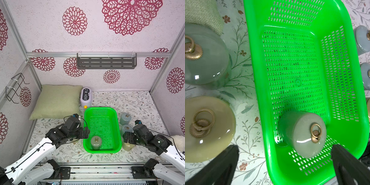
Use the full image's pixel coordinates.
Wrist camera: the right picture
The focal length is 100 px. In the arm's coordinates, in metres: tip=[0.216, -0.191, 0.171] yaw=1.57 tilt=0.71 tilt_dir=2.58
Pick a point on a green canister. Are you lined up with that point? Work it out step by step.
Green canister: at (191, 54)
Where the gripper would land if it went straight down: (270, 132)
Offset right in the image ≈ -0.100 m
Offset up in the image ≈ 0.097 m
Image right, in the arm's axes = (cos(yaw), sin(yaw)) = (cos(1.57), sin(1.57)) = (0.001, 1.000)
Image up, in the arm's axes = (-sin(yaw), cos(yaw)) = (-1.000, 0.001)
Move = offset right * image right + offset up * image up = -0.100 * (0.001, 1.000) + 0.097 * (-1.000, 0.001) = (-0.097, -0.100) m
Goal = tip + move = (0.216, -0.191) + (-0.097, -0.100) = (0.119, -0.291) m
Length of the move = sqrt((-0.097)^2 + (-0.100)^2) = 0.139 m
Lined up (within 0.02 m)? 0.139 >= 0.02, so no
